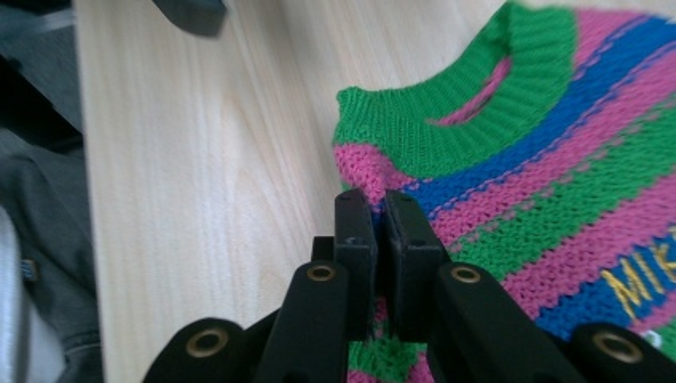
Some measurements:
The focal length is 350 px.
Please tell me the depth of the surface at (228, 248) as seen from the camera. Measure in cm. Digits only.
14
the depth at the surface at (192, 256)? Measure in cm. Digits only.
14
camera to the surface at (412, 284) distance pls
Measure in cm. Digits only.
7
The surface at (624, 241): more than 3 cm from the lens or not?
yes
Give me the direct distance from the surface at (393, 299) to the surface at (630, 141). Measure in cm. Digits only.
8
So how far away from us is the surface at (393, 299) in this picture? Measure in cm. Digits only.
8
